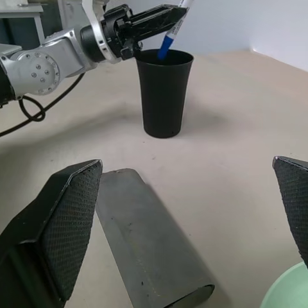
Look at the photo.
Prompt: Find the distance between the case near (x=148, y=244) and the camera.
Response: The depth is 20.9cm.

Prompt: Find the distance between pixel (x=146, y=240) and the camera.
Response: The depth is 21.2cm.

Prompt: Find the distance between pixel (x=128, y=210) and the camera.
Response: The depth is 23.9cm.

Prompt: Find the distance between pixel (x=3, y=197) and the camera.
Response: The depth is 28.5cm.

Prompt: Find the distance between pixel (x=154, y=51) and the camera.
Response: The depth is 35.5cm.

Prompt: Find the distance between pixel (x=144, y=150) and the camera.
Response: The depth is 35.3cm.

